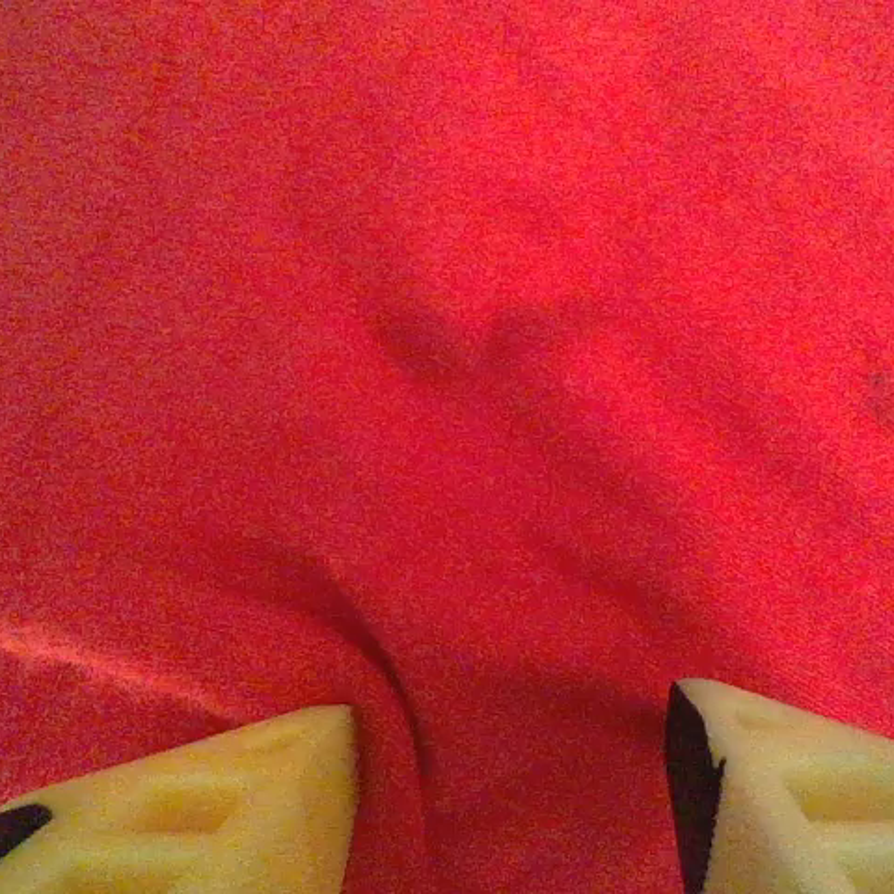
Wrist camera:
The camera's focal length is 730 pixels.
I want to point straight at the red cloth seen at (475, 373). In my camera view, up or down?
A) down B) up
B
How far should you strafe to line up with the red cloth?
0.5 cm left.
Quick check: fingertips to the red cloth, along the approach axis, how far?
2.1 cm.
